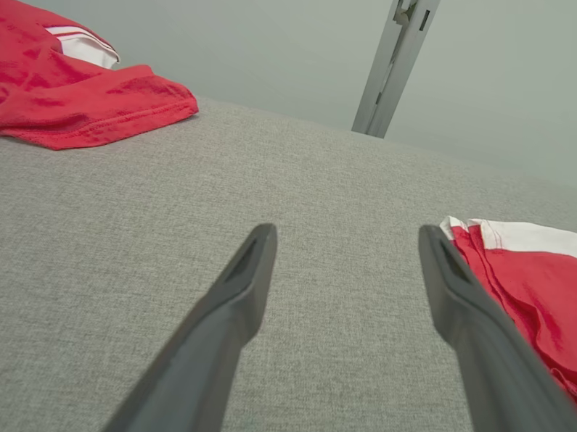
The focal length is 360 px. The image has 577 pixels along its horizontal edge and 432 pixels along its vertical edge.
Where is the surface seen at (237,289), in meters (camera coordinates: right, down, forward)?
(-0.011, 0.016, 0.081)

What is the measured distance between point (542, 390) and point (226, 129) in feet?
1.103

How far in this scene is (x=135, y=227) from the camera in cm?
22.8

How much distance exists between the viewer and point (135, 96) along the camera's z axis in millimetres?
318

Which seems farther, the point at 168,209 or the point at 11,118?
the point at 11,118

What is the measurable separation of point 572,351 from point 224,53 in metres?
0.663

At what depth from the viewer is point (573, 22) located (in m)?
0.586

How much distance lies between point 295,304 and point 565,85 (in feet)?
2.616

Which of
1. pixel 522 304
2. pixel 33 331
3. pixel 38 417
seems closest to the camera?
pixel 38 417

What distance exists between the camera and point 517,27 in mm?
599

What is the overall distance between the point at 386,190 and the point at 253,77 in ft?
1.507

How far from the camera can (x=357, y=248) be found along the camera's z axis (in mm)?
249

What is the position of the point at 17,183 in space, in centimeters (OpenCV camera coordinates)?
(-16.9, -2.0, 24.1)

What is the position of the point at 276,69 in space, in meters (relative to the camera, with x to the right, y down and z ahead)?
(-0.021, -0.274, 0.668)

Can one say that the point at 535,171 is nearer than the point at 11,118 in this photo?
No

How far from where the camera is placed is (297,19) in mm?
615

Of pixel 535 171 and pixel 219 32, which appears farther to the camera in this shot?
pixel 535 171

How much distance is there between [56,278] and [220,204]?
103 mm

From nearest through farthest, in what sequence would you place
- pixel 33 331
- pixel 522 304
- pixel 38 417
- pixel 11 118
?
pixel 38 417 < pixel 33 331 < pixel 522 304 < pixel 11 118

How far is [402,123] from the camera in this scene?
725 millimetres

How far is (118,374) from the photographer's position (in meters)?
0.165

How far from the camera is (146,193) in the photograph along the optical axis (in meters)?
0.254

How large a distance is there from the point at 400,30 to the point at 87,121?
55.7 centimetres
